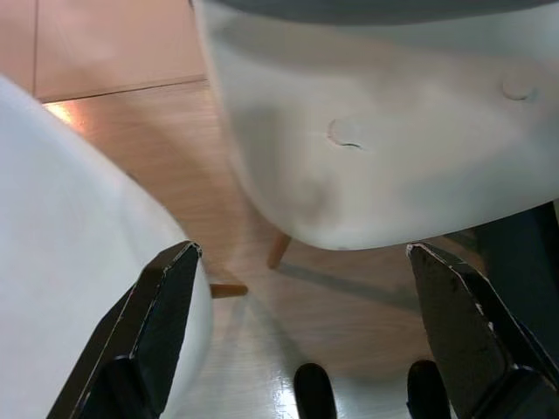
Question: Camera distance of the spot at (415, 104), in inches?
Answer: It's 14.6 in away.

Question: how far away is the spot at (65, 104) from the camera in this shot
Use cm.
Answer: 86.4 cm or so.

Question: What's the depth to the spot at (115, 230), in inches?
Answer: Roughly 11.7 in from the viewpoint.

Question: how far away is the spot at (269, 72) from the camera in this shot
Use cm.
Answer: Roughly 38.0 cm from the viewpoint.

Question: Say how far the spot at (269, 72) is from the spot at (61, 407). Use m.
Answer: About 0.367 m, straight-line.

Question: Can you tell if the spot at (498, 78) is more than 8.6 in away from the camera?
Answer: yes

